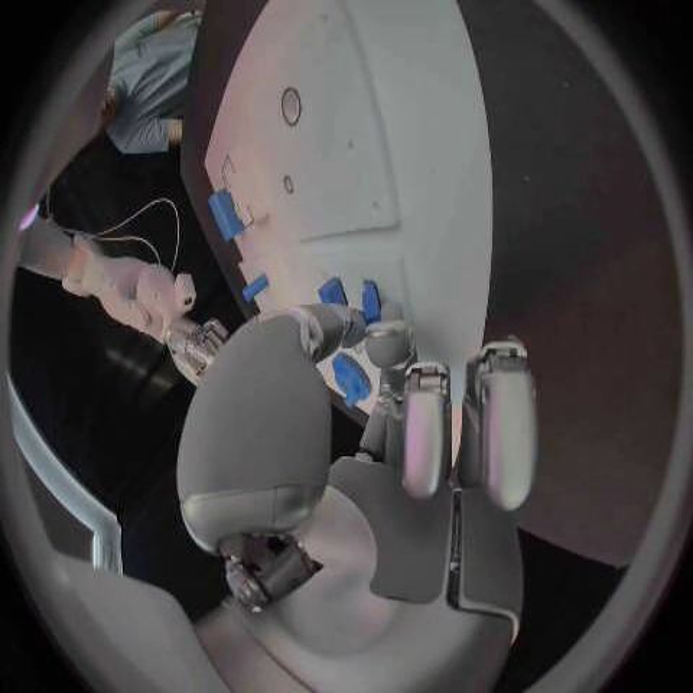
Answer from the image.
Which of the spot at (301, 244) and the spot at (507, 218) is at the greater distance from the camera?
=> spot at (301, 244)
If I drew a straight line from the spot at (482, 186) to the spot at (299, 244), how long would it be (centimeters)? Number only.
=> 16.2
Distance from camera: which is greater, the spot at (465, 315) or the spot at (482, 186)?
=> spot at (465, 315)
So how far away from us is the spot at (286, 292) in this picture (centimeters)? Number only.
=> 25.7
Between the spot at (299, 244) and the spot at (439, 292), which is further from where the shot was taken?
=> spot at (299, 244)
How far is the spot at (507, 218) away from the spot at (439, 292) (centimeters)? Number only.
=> 5.4
